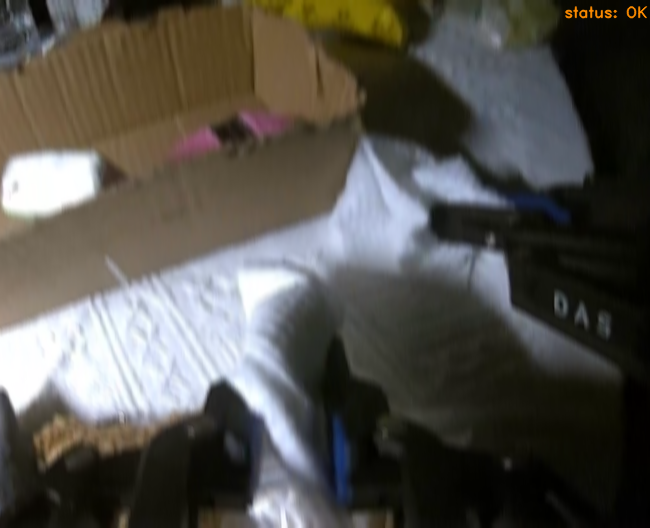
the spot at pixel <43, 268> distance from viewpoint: 120 mm
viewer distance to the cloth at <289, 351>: 99 mm
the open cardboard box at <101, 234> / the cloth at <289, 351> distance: 80 mm
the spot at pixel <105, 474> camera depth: 66 mm
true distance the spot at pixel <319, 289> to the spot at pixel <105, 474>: 78 mm
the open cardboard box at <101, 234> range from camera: 123 mm
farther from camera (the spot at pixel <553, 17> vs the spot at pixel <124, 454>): the spot at pixel <553, 17>
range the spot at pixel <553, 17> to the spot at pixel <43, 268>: 507 mm
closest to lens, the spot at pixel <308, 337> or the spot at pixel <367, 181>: the spot at pixel <308, 337>
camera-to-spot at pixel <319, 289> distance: 119 mm
